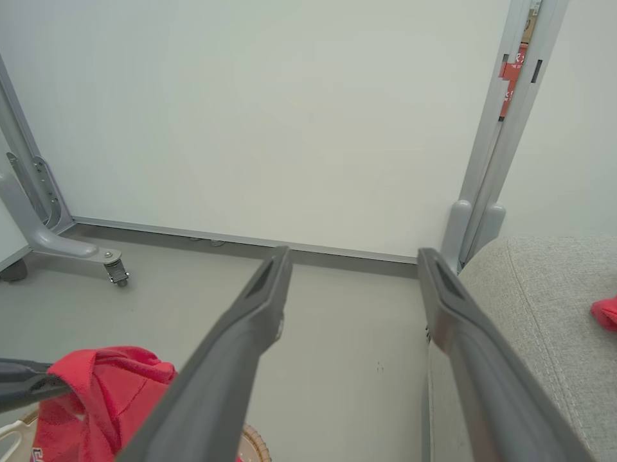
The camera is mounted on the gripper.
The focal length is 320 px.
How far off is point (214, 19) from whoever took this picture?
Maybe 54.0 centimetres.
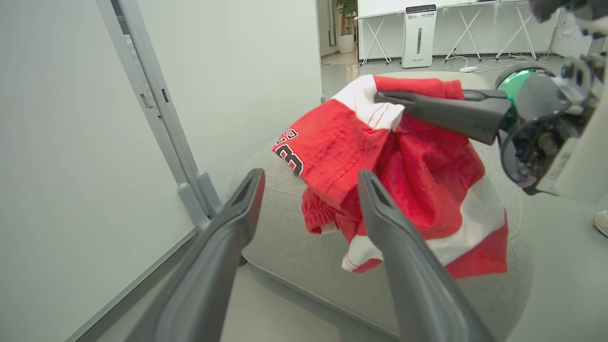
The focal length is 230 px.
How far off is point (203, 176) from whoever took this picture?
Maybe 73.2 centimetres.
